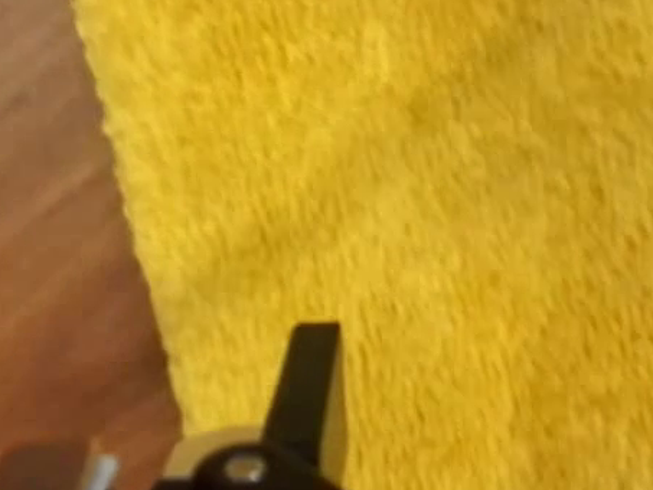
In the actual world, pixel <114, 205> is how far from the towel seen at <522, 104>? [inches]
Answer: 3.0 in.
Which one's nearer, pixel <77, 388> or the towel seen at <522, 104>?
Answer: The towel seen at <522, 104>.
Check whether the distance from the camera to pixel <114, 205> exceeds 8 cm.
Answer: Yes.
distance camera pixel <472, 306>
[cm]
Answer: 17.7 cm.
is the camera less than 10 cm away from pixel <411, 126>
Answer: No.
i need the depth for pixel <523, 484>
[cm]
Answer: 17.7 cm.
